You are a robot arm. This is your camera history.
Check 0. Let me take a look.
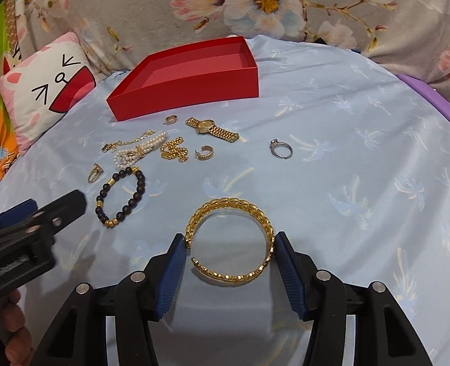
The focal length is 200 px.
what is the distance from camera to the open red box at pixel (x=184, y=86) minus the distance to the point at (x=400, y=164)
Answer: The gap is 10.4 centimetres.
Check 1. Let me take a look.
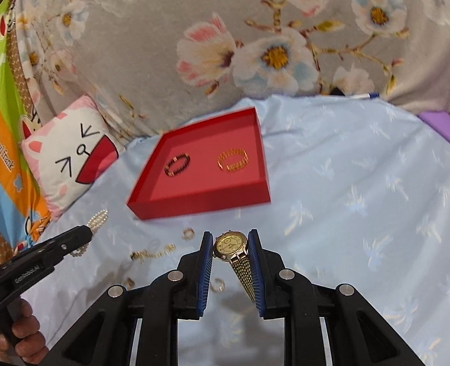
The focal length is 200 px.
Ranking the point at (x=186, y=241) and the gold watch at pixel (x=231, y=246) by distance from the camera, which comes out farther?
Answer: Looks like the point at (x=186, y=241).
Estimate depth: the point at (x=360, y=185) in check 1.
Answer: I'd say 24.6 centimetres.
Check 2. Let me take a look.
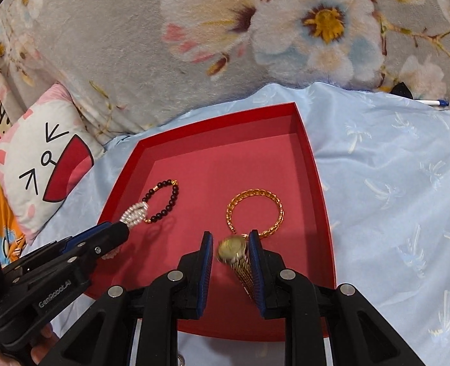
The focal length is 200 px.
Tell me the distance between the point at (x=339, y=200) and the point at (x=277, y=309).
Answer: My estimate is 15.9 centimetres.
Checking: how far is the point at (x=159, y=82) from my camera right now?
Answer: Somewhere near 35.0 centimetres.
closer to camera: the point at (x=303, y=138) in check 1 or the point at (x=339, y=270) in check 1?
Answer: The point at (x=339, y=270) in check 1, I think.
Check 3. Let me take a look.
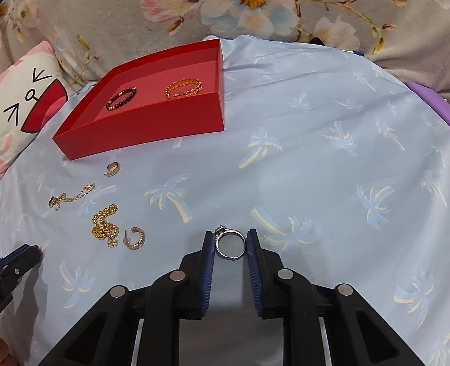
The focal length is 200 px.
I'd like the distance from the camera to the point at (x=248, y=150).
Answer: The depth is 18.4 centimetres.
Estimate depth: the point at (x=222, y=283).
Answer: That's 10.9 centimetres.
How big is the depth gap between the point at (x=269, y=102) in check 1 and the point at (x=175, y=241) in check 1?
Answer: 19.9 centimetres, approximately.
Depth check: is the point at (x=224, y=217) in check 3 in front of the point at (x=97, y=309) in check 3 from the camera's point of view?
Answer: Nope.
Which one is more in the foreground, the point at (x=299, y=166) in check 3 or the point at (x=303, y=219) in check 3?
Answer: Closer: the point at (x=303, y=219) in check 3
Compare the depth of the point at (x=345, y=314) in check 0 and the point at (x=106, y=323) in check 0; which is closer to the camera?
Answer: I'd say the point at (x=345, y=314) in check 0.
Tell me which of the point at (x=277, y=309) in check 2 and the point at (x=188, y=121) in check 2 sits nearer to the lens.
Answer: The point at (x=277, y=309) in check 2, by the look of it.
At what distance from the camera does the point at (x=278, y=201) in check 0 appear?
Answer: Around 14.8 centimetres.
